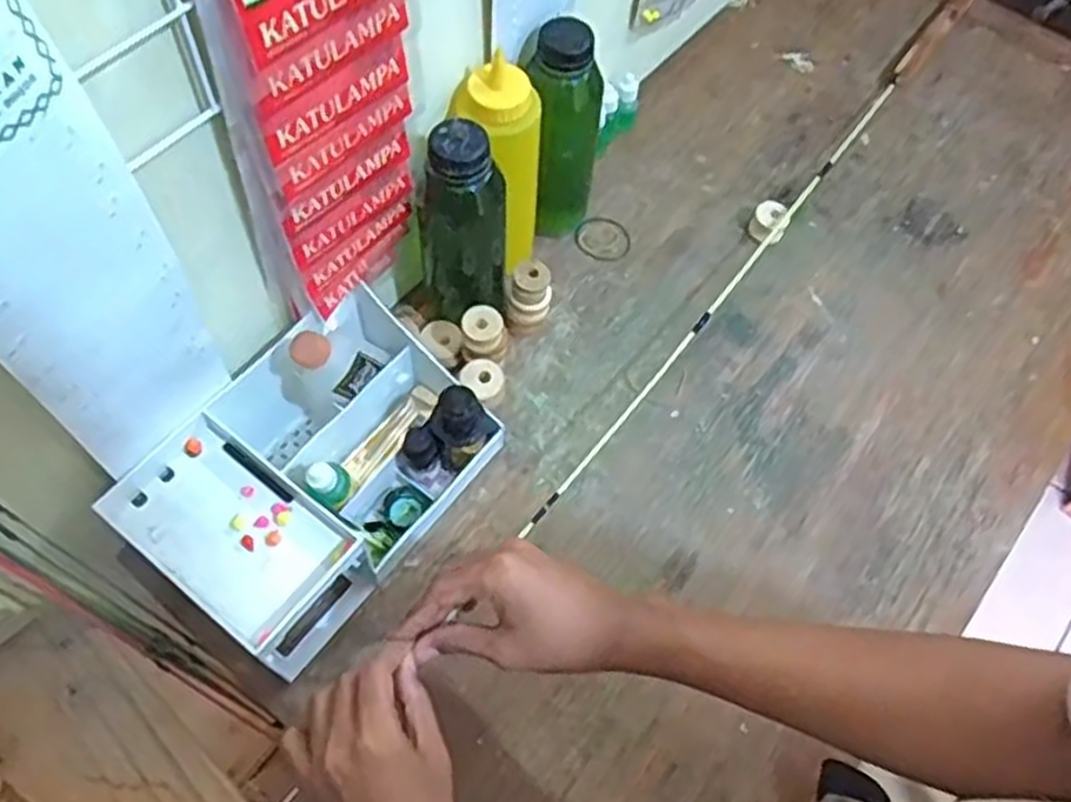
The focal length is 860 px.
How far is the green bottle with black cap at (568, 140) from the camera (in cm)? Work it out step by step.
Endpoints: (558, 16), (573, 231)
True size ≈ 17.2 cm
Size in pixels = √((573 − 558)² + (231 − 16)²) = 216 px
Distance from the camera = focal length × true size ÷ size in pixels = 860 × 17.2 ÷ 216 = 68.5 cm
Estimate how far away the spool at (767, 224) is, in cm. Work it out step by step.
Endpoints: (772, 199), (772, 242)
True size ≈ 3.8 cm
Size in pixels = 242 − 199 = 43 px
Distance from the camera = focal length × true size ÷ size in pixels = 860 × 3.8 ÷ 43 = 76.0 cm
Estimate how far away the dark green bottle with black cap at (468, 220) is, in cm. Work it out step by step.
Endpoints: (457, 118), (457, 323)
True size ≈ 15.2 cm
Size in pixels = 323 − 118 = 205 px
Distance from the camera = focal length × true size ÷ size in pixels = 860 × 15.2 ÷ 205 = 63.8 cm
